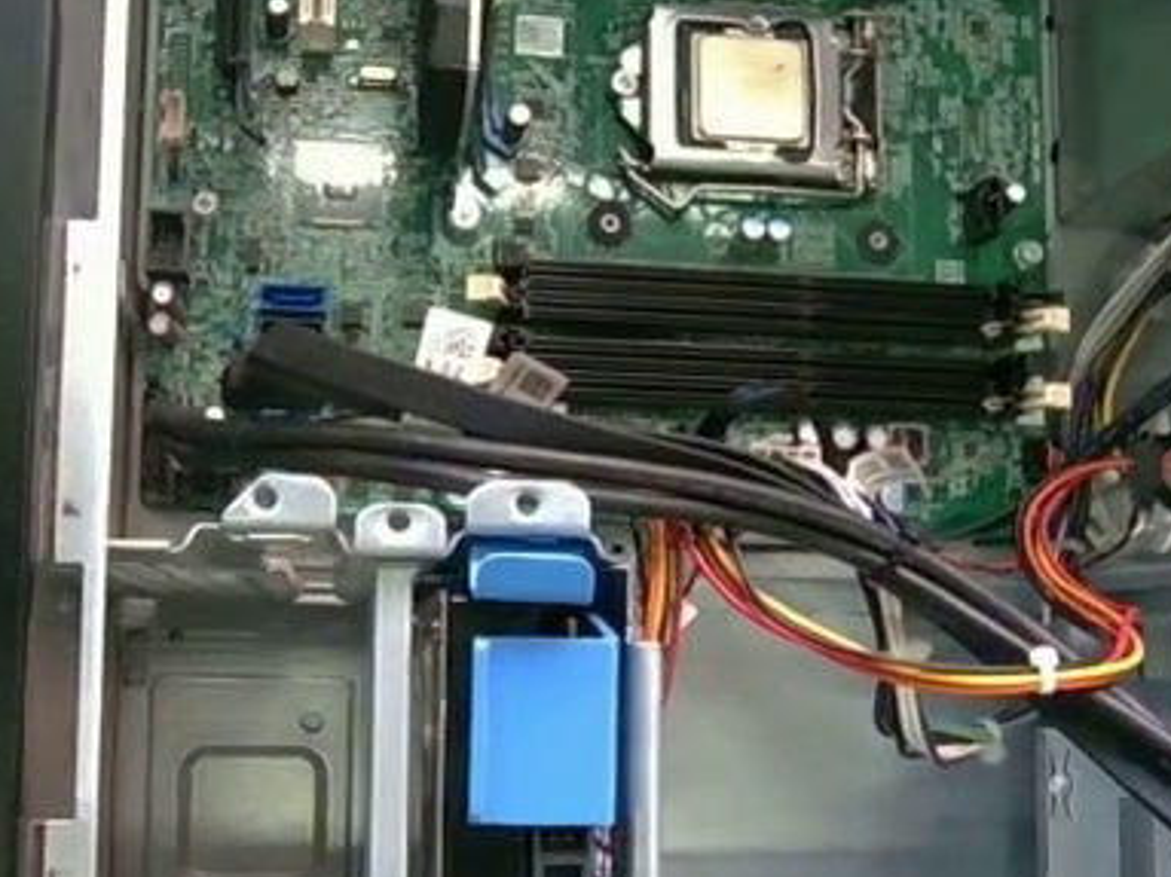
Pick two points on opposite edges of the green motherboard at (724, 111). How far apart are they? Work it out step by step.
Physical size ≈ 24.6 cm
Edges: (145, 111), (1044, 111)
Size in the image = 1044 − 145 = 899 px
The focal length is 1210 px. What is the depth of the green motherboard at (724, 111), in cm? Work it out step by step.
Distance from the camera = focal length × physical size / size in the image = 1210 × 24.6 / 899 = 33.1 cm
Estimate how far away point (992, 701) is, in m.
0.31
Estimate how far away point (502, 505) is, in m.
0.17
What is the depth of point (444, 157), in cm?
31.5
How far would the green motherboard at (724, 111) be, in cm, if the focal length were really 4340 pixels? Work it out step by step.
Distance from the camera = focal length × physical size / size in the image = 4340 × 24.6 / 899 = 118.8 cm
